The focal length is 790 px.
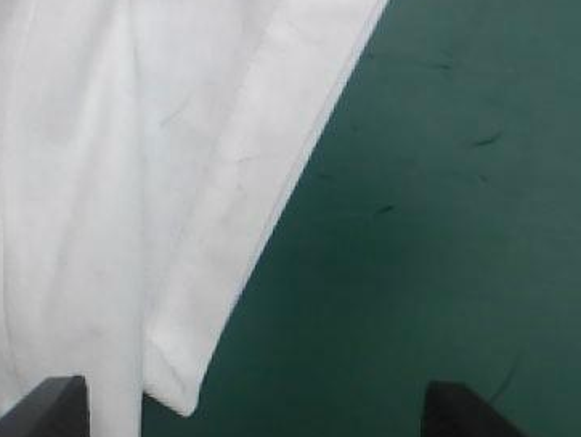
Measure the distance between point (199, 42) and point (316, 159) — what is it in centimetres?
4.5

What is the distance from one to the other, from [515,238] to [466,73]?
0.047 meters

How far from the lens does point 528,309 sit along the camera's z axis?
222mm

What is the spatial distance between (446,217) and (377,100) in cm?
3.7

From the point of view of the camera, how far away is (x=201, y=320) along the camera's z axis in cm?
22.4

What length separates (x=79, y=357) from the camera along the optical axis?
0.224m

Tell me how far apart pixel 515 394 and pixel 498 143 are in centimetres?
7.0

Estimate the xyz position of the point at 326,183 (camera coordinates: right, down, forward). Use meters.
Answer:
(0.010, -0.009, 0.218)

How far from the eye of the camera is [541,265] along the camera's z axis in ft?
0.724

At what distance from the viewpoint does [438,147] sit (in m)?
0.216

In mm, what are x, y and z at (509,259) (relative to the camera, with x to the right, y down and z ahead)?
(60, 11, 220)

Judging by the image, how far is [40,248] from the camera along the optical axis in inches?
8.65

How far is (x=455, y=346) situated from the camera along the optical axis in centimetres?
22.4

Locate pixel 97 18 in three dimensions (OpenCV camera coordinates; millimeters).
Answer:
(-51, -53, 209)

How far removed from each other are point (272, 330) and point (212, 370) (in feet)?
0.069

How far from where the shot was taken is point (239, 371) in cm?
22.6

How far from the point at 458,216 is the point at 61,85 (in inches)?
4.47

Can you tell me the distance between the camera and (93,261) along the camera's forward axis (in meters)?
0.219
